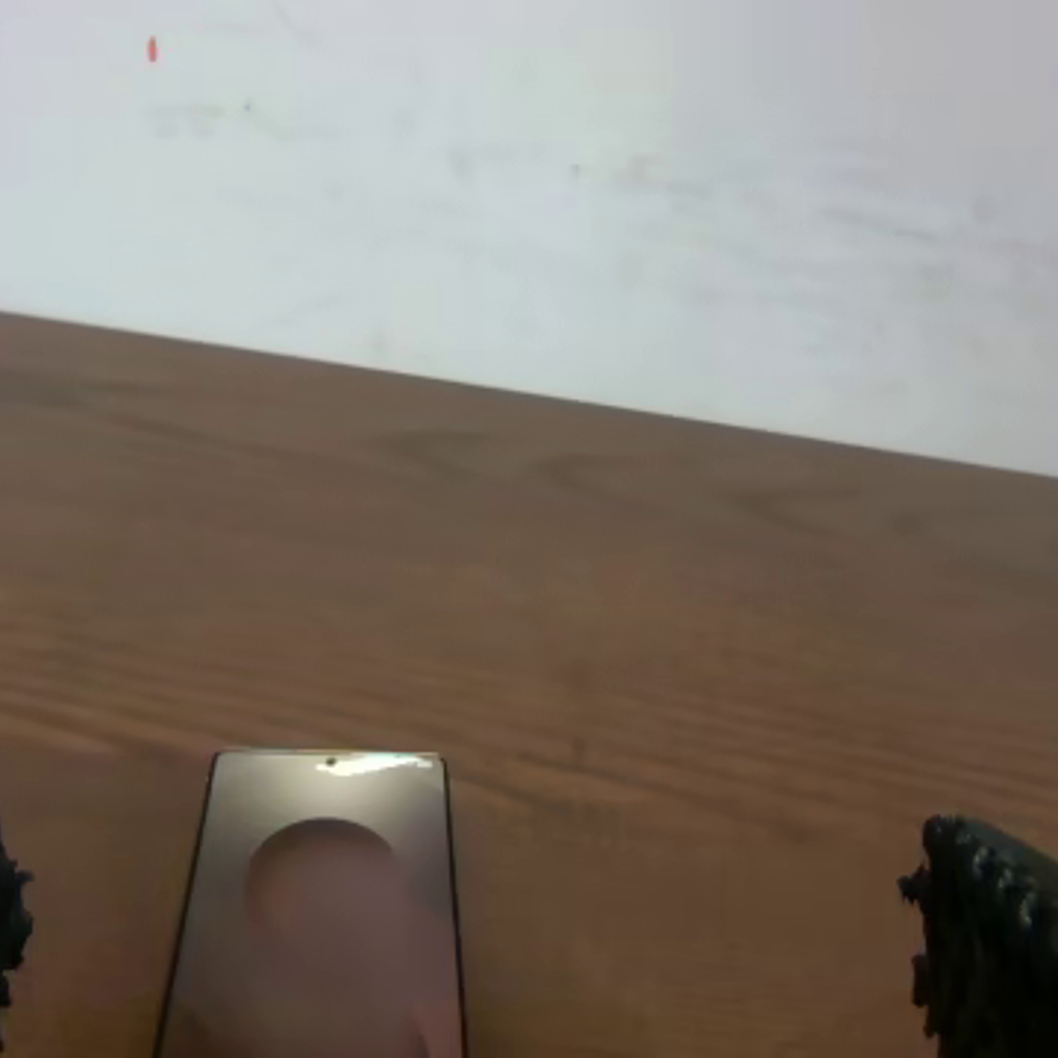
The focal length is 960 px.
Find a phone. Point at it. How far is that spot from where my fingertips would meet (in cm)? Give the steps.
Where the fingertips would meet: at (483, 868), depth ≈ 9.5 cm
Phone: at (318, 974), depth ≈ 25.7 cm
Forward = object depth − fingertip depth = 25.7 − 9.5 = 16.2 cm
Right of the fingertips ≈ -4.6 cm
Down from the fingertips ≈ 8.6 cm
Straight-line distance = √(forward² + right² + down²) = √(16.2² + (-4.6)² + 8.6²) = 18.9 cm
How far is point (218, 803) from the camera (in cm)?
28.9
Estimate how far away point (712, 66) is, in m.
0.512
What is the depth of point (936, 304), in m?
0.575
